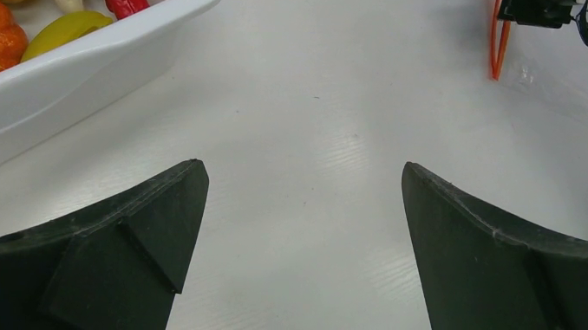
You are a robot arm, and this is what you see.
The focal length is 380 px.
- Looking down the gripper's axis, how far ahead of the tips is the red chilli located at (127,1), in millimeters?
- 202 millimeters.
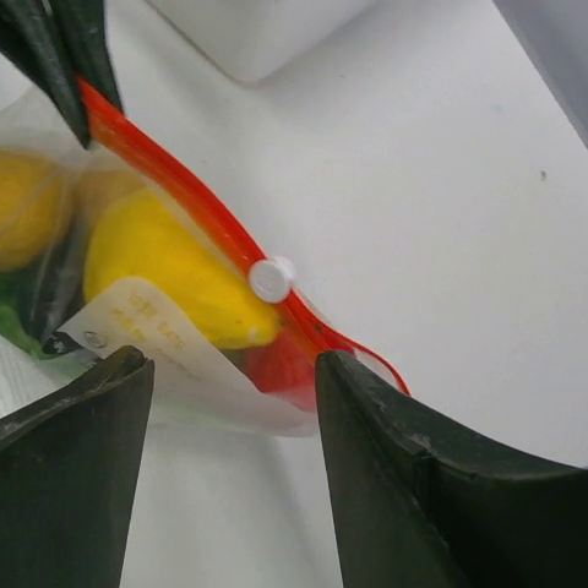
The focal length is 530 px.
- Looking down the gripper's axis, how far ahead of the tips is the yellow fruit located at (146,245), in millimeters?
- 58 millimeters.
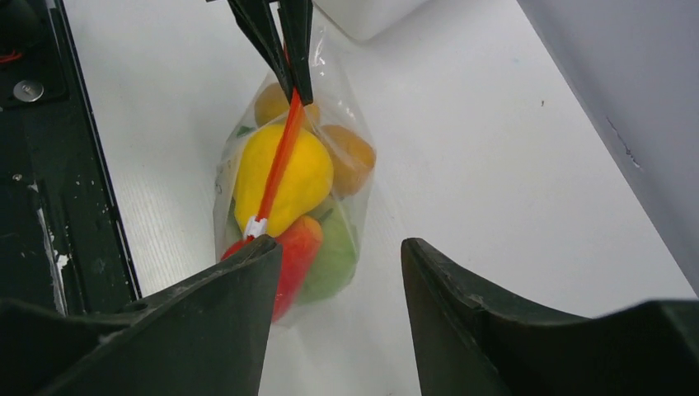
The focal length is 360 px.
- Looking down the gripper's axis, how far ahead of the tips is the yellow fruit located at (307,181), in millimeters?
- 76 millimeters.
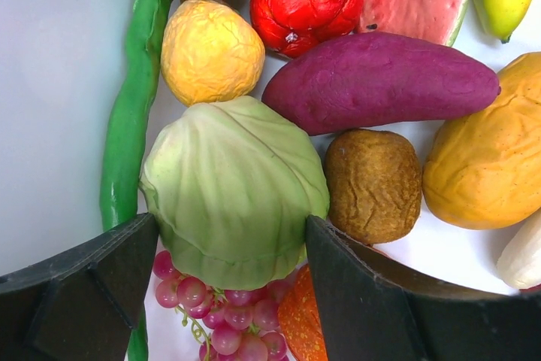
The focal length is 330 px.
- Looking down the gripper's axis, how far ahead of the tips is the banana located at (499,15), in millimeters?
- 90 millimeters.
